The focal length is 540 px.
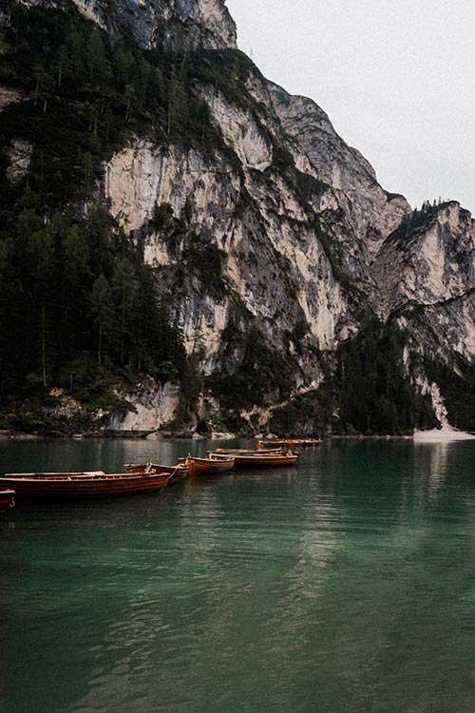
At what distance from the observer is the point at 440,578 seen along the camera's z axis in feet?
64.8

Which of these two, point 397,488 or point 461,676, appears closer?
point 461,676

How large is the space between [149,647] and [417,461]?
228ft

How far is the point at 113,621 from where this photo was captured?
14586 mm

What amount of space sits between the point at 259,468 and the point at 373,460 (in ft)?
75.4

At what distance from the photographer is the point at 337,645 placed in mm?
13500

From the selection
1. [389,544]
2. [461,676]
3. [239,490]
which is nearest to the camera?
[461,676]

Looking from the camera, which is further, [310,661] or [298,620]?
[298,620]

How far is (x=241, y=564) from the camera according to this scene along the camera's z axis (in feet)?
68.1

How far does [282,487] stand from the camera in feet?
147

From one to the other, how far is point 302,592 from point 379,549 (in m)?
7.65

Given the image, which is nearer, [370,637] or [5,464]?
[370,637]

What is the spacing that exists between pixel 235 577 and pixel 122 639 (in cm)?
632

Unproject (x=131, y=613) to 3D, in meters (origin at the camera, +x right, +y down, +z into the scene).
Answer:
(-2.99, 7.26, 15.23)

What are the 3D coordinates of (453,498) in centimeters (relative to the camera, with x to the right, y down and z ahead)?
(1626, 1068, 4056)

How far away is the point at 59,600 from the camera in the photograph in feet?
52.6

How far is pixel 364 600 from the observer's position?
17062 mm

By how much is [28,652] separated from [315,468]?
169ft

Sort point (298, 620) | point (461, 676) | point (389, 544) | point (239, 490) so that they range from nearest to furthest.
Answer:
point (461, 676) < point (298, 620) < point (389, 544) < point (239, 490)

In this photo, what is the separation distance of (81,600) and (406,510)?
2452cm

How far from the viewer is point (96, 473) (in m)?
33.9

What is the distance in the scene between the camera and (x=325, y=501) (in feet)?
123

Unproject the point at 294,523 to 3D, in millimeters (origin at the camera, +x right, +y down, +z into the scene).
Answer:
(3146, 9126, 29516)
